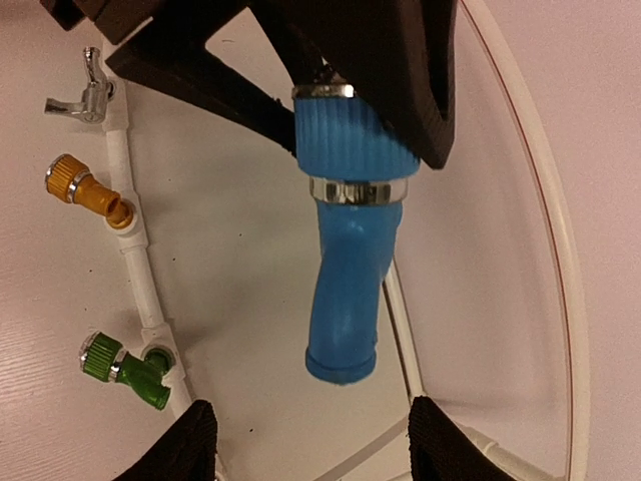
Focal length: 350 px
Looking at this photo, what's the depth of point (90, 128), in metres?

0.346 metres from the camera.

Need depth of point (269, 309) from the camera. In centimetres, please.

It's about 45.6 centimetres away.

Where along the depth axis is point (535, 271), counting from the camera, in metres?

I'd estimate 0.422 metres.

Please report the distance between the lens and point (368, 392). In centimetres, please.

Maybe 53.1 centimetres.

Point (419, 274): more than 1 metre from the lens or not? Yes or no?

no

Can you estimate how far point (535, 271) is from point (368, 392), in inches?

It's about 12.8 inches.

